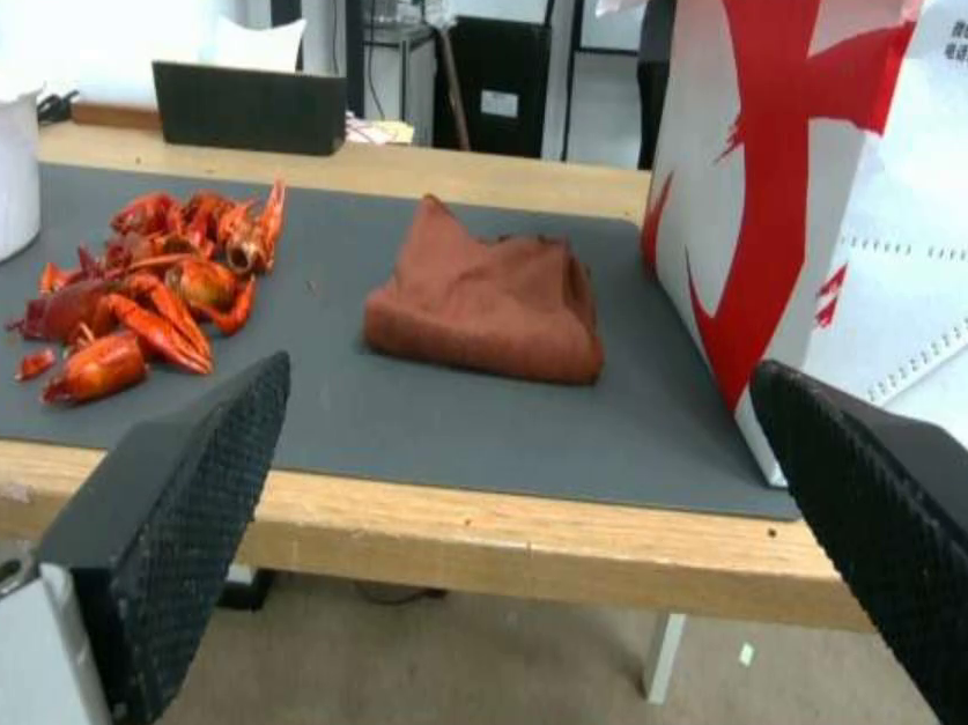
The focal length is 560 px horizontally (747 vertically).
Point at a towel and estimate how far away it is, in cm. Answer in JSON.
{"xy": [486, 305], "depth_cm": 37.5}
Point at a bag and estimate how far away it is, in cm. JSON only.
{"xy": [827, 162], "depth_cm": 24.8}
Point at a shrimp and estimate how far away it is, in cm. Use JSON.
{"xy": [146, 288], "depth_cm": 33.5}
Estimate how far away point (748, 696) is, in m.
1.069
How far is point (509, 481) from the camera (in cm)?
27.1
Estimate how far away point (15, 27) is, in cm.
85.9
